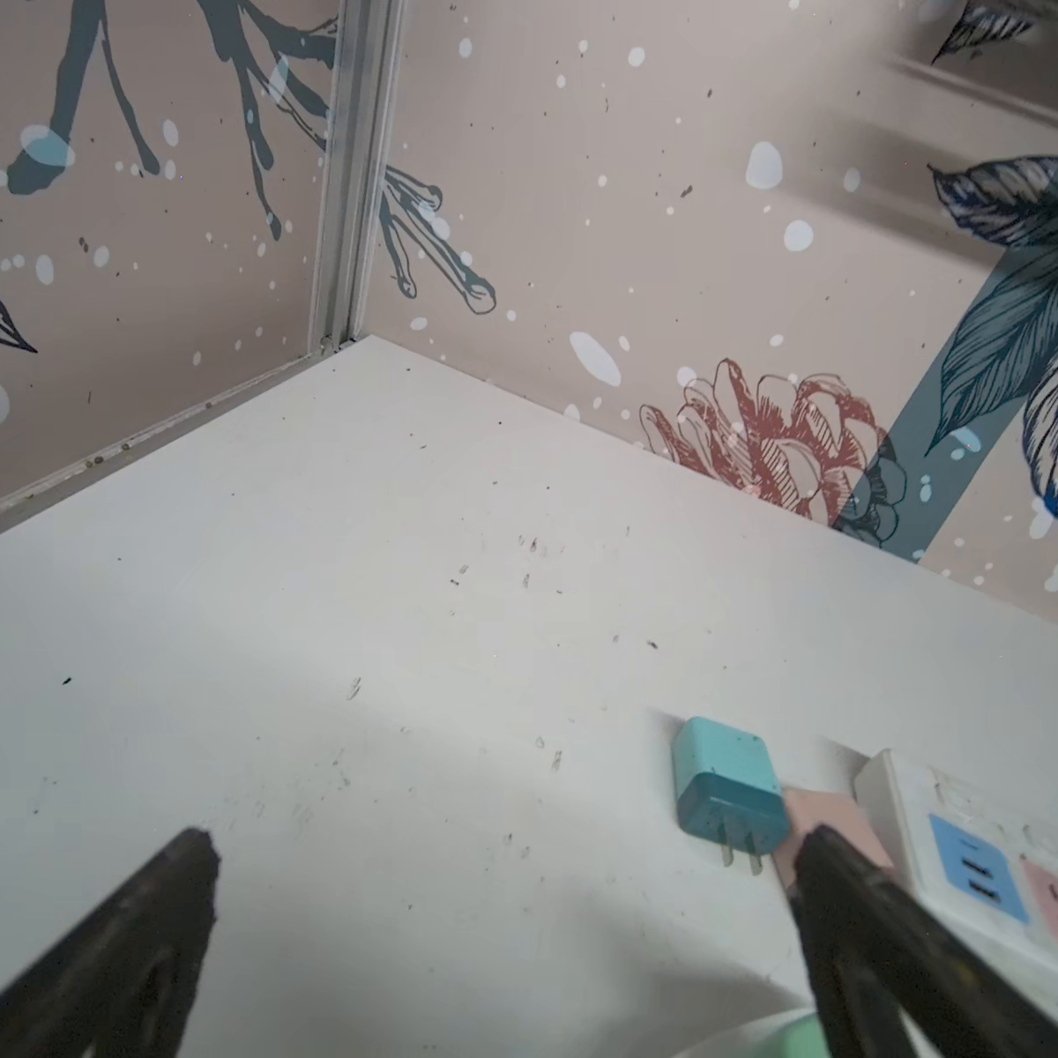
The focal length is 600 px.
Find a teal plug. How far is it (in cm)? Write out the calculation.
Pixel: (731, 809)
Endpoints: (677, 809), (777, 781)
Apparent size = √((777 − 677)² + (809 − 781)²) = 104 px
Real size ≈ 4.7 cm
Distance from the camera = focal length × real size / apparent size = 600 × 4.7 / 104 = 27.1 cm
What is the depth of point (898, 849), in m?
0.26
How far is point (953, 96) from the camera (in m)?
0.45
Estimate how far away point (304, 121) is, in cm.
50.3
